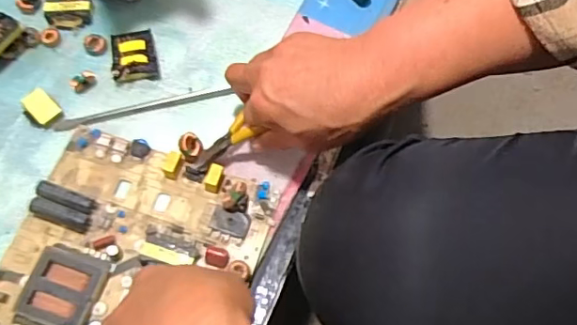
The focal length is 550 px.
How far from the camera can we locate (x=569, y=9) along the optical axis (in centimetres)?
30.1

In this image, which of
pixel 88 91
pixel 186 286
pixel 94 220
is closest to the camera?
pixel 186 286

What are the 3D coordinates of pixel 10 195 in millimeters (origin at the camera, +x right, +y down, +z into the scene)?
(-222, 27, 437)

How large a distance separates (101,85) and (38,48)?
0.240 feet

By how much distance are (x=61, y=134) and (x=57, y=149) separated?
14 mm

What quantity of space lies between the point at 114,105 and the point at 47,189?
0.09 meters

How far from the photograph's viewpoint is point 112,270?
41.5 centimetres

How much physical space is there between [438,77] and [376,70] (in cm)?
3.8

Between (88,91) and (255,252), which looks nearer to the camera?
(255,252)

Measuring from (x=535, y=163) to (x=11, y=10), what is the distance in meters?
0.48

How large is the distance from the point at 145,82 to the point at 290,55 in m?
0.16

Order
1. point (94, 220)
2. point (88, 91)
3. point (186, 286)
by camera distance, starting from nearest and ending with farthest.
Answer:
point (186, 286) < point (94, 220) < point (88, 91)

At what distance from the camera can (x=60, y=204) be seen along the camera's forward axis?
42.0 cm

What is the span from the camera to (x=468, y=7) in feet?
1.07

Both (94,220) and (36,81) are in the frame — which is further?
(36,81)

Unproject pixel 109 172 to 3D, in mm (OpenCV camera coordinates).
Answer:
(-146, 8, 445)

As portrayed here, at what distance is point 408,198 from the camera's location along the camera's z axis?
27.2 cm

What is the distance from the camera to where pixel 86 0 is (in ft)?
1.65

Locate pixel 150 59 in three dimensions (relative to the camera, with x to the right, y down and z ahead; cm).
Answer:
(-12.1, -9.1, 48.1)

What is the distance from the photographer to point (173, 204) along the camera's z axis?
1.436ft

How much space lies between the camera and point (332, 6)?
20.64 inches

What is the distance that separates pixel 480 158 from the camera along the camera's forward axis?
285 millimetres

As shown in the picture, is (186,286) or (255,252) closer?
(186,286)
